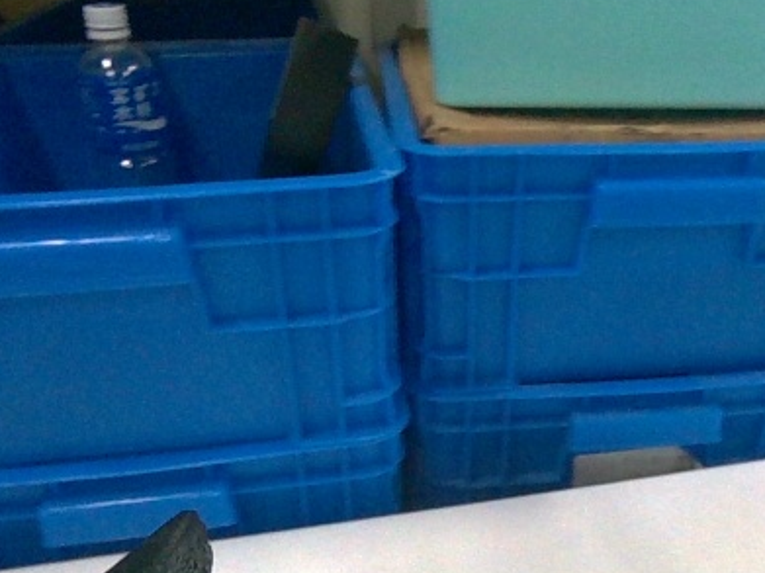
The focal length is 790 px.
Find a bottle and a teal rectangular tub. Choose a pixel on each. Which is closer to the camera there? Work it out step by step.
Bottle: at (124, 94), depth ≈ 63.1 cm
Teal rectangular tub: at (548, 16), depth ≈ 47.8 cm
Compare the depths: 47.8 < 63.1
Closer to the camera: teal rectangular tub
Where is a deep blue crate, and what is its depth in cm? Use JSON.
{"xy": [562, 264], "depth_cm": 47.1}
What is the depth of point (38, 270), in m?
0.362
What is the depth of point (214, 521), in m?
0.458
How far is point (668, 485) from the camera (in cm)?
50.6
